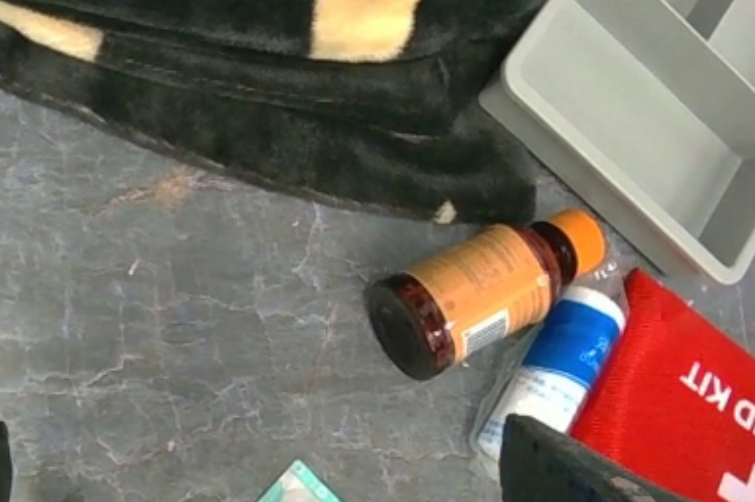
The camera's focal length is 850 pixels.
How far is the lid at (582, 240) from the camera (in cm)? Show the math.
True size ≈ 2.7 cm
Edges: (566, 210), (597, 267)
Apparent size = √((597 - 566)² + (267 - 210)²) = 65 px
Depth = focal length · true size / apparent size = 850 · 2.7 / 65 = 35.3 cm
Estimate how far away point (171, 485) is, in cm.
33.4
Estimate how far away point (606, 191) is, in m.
0.372
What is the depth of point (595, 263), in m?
0.360
